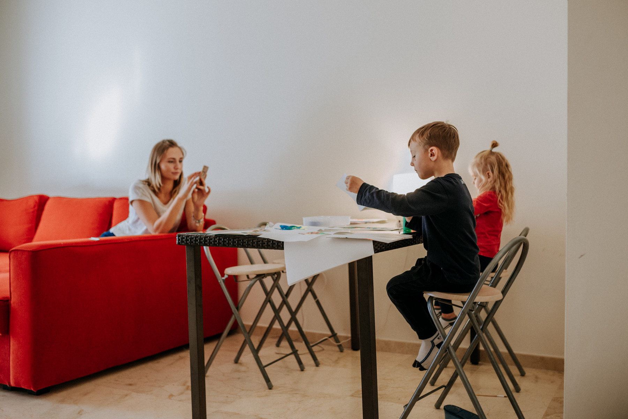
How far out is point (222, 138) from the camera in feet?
9.93

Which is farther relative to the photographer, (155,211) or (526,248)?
(155,211)

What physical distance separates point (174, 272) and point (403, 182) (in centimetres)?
129

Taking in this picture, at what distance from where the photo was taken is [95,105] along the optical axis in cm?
361

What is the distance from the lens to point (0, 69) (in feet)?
13.3

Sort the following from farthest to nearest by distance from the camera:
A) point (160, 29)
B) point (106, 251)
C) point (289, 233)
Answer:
point (160, 29)
point (106, 251)
point (289, 233)

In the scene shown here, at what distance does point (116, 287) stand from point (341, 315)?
1229 millimetres

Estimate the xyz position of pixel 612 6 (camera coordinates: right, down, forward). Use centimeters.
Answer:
(62, -42, 95)

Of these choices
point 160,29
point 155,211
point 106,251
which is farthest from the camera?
point 160,29

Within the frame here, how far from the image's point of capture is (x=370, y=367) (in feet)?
4.58

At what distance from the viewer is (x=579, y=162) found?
0.98 meters

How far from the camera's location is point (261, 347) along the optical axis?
232 centimetres

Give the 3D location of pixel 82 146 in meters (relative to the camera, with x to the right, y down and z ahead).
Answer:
(-1.85, -0.50, 3.70)

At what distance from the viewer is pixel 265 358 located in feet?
8.00

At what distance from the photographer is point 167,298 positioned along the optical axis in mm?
2422

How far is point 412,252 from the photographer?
97.9 inches

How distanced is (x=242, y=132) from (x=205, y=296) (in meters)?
1.05

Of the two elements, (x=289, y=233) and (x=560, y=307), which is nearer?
(x=289, y=233)

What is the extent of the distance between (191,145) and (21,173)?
75.4 inches

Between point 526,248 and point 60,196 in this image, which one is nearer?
point 526,248

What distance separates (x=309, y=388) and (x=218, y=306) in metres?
0.94

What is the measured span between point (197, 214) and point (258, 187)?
0.44 m

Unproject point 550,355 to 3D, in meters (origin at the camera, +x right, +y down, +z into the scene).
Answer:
(1.12, 0.69, 2.20)
